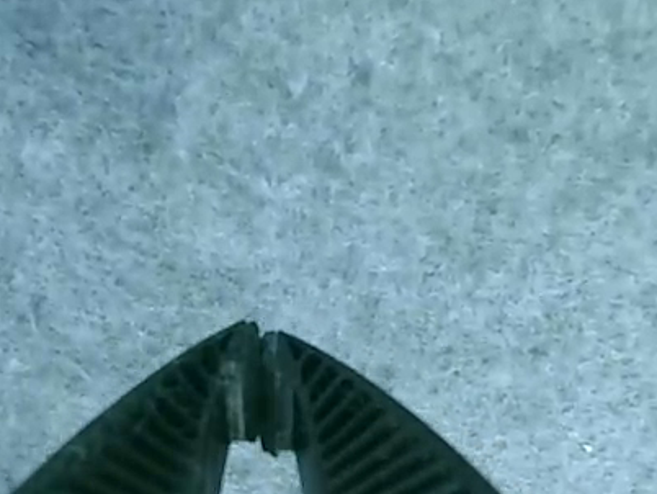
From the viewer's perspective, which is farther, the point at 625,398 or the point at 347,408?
the point at 625,398

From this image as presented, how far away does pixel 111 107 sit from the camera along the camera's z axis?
15.7 cm

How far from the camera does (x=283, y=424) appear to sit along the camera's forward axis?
0.376ft

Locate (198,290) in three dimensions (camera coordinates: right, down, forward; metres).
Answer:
(-0.030, 0.010, 0.173)

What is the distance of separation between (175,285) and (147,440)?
0.076 metres

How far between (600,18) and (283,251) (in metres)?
0.084

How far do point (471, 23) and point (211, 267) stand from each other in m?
0.079

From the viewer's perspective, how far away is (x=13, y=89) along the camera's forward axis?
15.5 centimetres

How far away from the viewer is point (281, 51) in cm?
15.2

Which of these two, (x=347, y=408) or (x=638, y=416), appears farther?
(x=638, y=416)

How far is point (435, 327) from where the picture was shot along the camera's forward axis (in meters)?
0.177

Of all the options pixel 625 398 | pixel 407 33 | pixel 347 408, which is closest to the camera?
pixel 347 408

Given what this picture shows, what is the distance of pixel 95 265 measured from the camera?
17.1cm

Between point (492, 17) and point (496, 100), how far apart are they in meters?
0.017

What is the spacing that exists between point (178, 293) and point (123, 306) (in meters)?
0.014

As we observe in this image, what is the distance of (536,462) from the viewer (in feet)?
0.630

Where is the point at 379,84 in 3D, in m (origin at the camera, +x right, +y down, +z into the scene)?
(0.011, -0.035, 0.155)

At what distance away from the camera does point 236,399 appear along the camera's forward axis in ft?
0.373

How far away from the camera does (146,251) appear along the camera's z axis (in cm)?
16.9

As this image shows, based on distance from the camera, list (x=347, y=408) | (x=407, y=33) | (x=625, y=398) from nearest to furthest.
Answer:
1. (x=347, y=408)
2. (x=407, y=33)
3. (x=625, y=398)

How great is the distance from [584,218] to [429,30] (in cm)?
5.6

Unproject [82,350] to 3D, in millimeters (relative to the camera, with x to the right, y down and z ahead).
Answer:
(-59, 25, 179)
